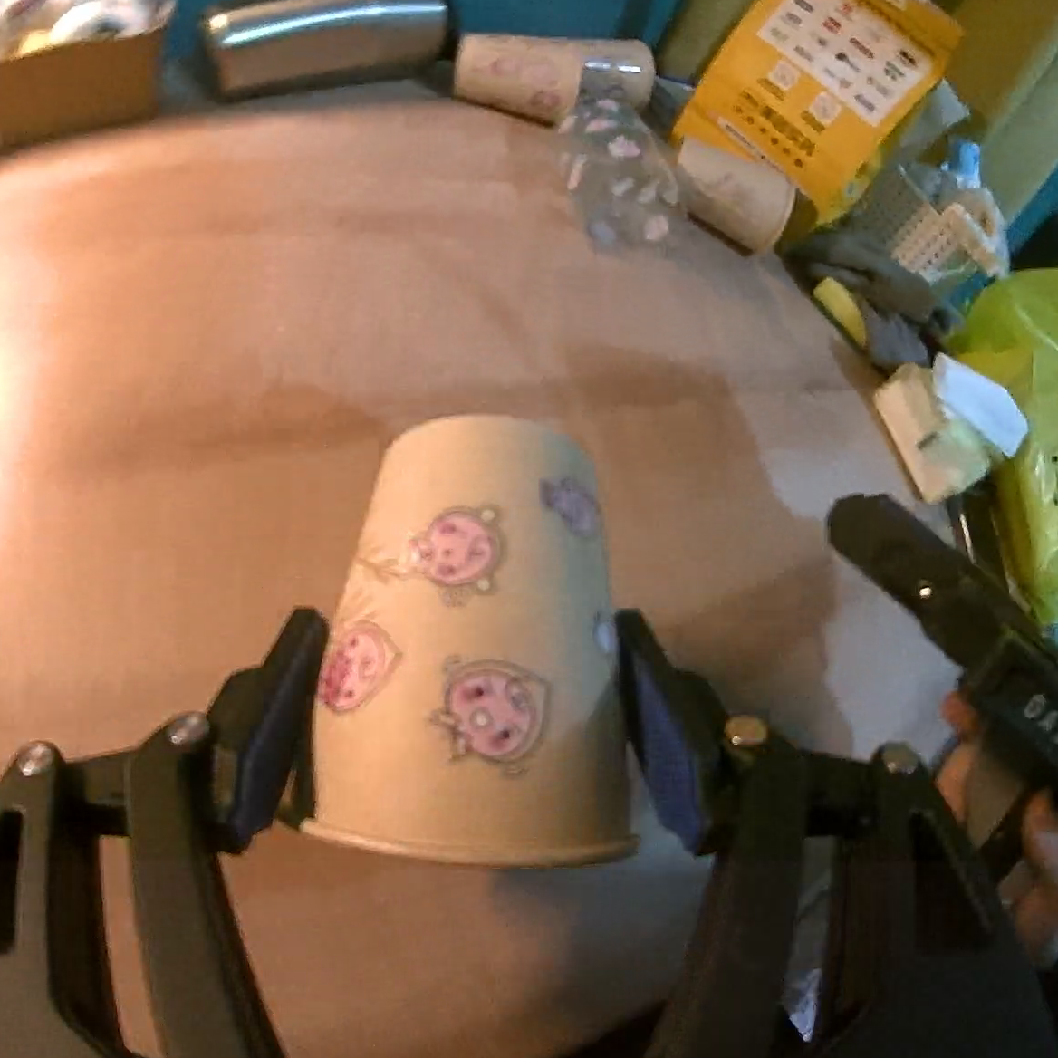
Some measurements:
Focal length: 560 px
What's the minimum gripper opening that fits around the paper cup @ (475, 650)? 5.2 cm
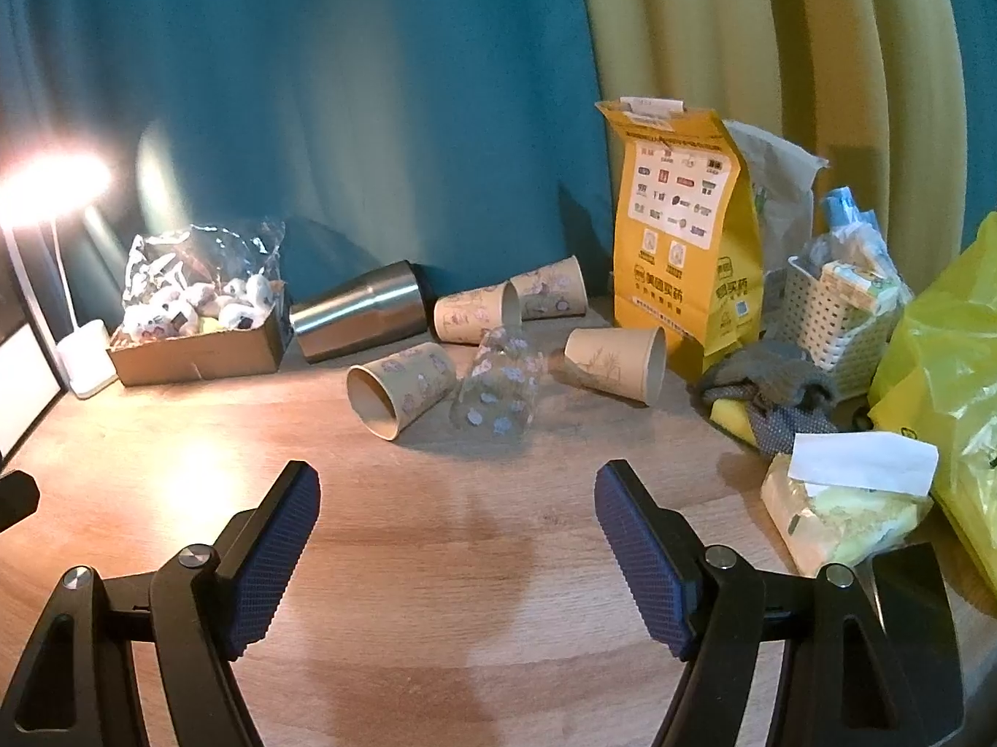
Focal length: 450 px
What's the minimum gripper opening that fits around the steel tumbler @ (356, 319)? 7.5 cm
